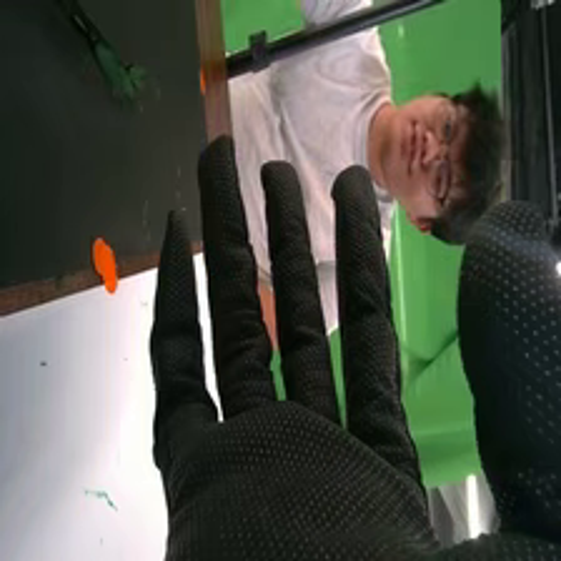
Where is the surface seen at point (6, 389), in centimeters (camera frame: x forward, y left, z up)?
(11.9, 11.7, -2.6)

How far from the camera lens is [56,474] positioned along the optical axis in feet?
0.450

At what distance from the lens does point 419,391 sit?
136.1cm

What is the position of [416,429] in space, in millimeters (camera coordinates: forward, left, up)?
(1365, -648, -412)

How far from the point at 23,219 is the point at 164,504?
6.03 inches

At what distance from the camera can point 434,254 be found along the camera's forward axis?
4.453 feet

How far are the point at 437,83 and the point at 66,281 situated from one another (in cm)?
156.3

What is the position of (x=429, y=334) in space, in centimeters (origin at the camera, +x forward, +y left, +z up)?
(135.6, -70.4, -15.1)

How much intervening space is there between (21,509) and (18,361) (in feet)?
0.117

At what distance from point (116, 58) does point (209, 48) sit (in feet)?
0.774

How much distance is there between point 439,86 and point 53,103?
1.557 m

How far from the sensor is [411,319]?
1.371m

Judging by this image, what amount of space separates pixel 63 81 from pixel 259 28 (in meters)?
1.313

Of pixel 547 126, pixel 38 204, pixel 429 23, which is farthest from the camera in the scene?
pixel 547 126

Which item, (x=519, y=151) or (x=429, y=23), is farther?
(x=519, y=151)

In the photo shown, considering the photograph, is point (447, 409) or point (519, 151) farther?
point (519, 151)

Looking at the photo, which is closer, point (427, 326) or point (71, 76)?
point (71, 76)

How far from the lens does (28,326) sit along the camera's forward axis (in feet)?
0.423

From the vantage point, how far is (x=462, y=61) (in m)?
1.335

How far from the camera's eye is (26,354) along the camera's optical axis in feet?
0.418

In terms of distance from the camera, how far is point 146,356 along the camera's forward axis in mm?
214

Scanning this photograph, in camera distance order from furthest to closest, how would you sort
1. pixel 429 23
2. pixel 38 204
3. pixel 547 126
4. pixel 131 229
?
pixel 547 126 > pixel 429 23 > pixel 131 229 > pixel 38 204

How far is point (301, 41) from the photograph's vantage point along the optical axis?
49.5 cm
